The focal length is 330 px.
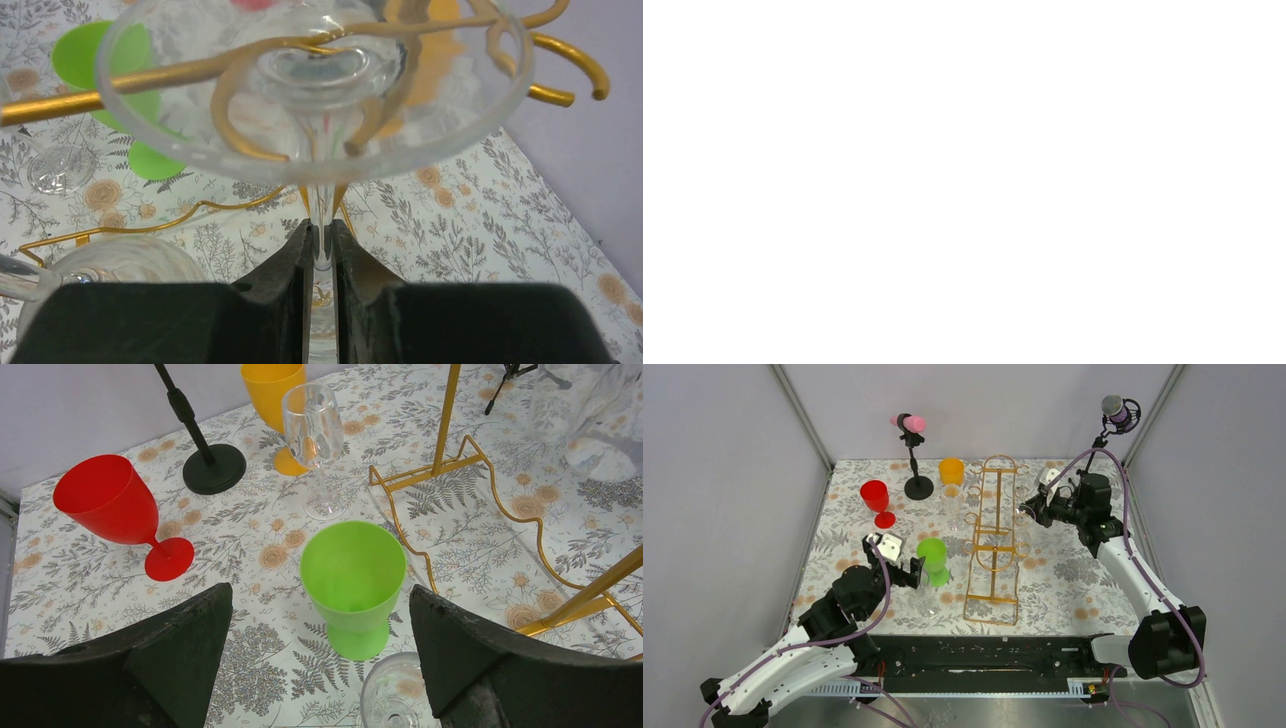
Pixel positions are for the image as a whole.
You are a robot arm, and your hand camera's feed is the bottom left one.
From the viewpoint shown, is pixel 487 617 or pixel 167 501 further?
pixel 167 501

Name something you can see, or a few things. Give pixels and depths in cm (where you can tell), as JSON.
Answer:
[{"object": "clear glass", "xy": [394, 697]}, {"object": "green goblet", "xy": [353, 576], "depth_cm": 32.0}]

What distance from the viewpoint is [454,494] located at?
0.485 m

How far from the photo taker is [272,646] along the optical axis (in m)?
0.396

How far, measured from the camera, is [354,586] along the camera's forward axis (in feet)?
1.067

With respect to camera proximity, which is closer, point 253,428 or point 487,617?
point 487,617

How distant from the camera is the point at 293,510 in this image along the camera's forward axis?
1.652ft

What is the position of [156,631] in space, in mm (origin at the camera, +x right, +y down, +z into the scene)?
(-45, 22, 88)

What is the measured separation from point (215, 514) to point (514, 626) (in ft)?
1.452

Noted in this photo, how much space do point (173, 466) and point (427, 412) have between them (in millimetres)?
471

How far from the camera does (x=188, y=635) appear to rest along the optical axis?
0.102 m

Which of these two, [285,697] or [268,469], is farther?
[268,469]

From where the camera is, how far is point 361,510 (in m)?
0.489

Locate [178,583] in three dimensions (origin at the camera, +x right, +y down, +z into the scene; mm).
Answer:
(-204, 48, 458)

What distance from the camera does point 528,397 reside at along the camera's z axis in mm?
578

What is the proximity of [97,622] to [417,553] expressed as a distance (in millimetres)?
443

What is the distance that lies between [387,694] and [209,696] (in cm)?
27.4

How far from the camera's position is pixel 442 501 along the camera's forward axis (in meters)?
0.481
